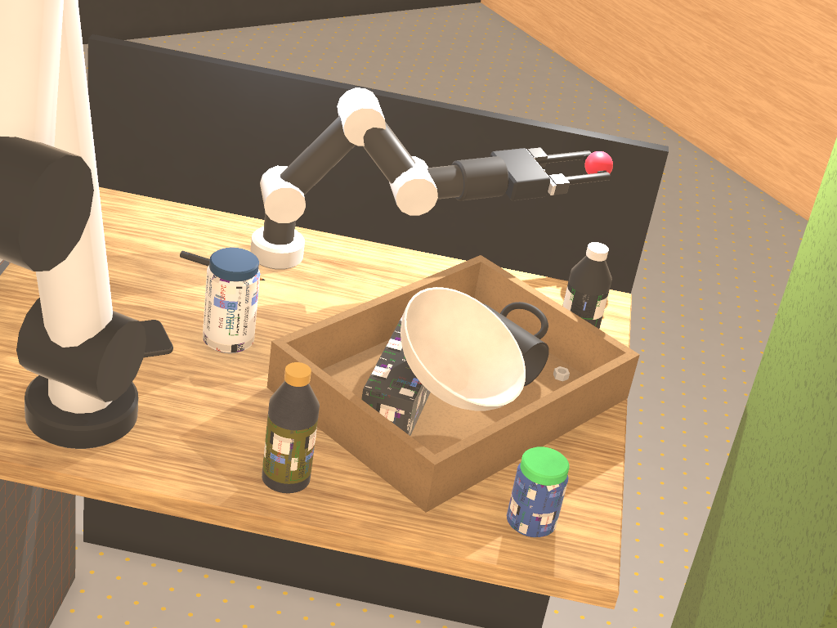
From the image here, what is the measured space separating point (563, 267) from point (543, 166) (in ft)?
0.765

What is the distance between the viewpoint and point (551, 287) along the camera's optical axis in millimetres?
2144

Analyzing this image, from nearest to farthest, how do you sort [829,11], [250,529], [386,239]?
[250,529]
[386,239]
[829,11]

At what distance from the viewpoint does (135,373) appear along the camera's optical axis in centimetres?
170.0

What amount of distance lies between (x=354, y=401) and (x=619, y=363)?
0.382 metres

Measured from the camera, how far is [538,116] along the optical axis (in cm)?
478.1

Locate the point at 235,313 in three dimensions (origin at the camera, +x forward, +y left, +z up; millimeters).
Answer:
(1841, 242, 1)

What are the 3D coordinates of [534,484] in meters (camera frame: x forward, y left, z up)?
(1.615, -0.136, -0.198)

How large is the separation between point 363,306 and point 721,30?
9.890 ft

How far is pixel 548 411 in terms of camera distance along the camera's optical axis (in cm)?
177.4

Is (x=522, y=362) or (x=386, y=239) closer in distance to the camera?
(x=522, y=362)

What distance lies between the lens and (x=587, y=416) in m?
1.863

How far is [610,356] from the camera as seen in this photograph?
190.7 centimetres

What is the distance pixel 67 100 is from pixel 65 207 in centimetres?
26.0

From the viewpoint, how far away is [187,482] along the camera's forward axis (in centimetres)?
165.6

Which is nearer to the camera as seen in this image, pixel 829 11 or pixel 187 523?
pixel 187 523

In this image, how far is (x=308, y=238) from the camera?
216.5cm
